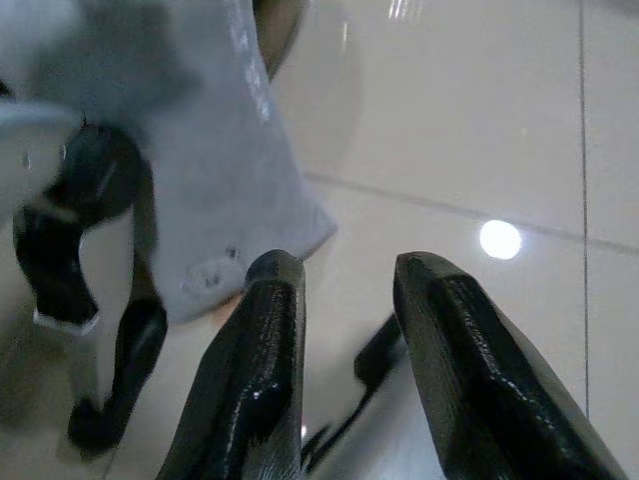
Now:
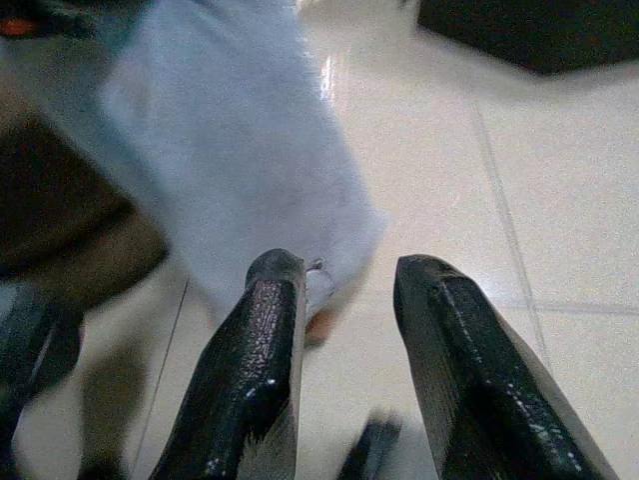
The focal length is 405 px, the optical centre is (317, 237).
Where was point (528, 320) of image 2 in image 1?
[576, 258]
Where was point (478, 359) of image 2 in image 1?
on the gripper
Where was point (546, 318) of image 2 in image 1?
[596, 260]
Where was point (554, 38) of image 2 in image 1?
out of view
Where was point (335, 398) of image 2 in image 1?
[364, 290]
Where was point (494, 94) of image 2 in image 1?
[615, 4]
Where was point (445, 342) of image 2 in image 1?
on the gripper
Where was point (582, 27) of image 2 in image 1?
out of view
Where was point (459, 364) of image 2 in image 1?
on the gripper
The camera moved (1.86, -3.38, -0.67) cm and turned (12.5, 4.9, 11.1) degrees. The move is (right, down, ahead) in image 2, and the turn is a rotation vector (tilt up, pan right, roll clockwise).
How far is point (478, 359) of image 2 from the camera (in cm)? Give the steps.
Same point in image 1: it moves with the camera, so can't triangulate
Depth ≈ 6.0 cm
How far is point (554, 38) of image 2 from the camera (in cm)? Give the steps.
Same point in image 1: out of view, so can't triangulate
Depth ≈ 90.4 cm
